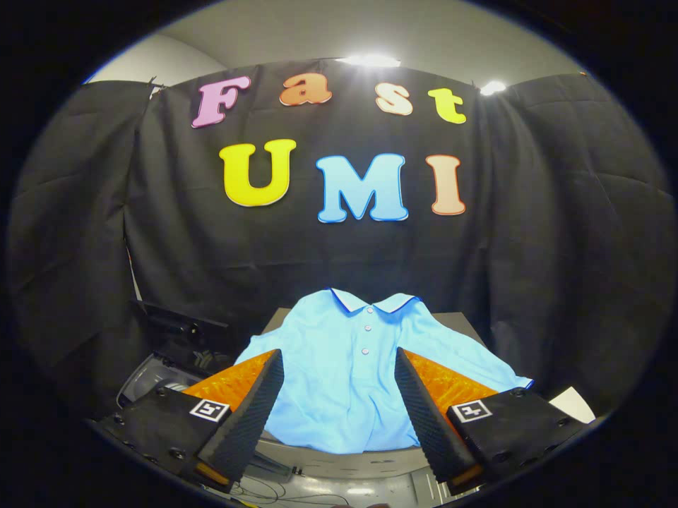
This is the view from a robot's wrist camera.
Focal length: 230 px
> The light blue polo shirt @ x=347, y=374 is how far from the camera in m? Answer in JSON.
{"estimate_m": 0.261}
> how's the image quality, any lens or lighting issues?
It's well lit and reasonably clear, with strong fisheye distortion and dark corners.
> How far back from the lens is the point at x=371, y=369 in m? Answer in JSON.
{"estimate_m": 0.267}
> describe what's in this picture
A fisheye view from a gripper with two orange-and-black fingers, showing a light blue polo shirt laid out in front of a black curtain with colourful letters spelling "Fast UMI".
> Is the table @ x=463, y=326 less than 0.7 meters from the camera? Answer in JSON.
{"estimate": true}
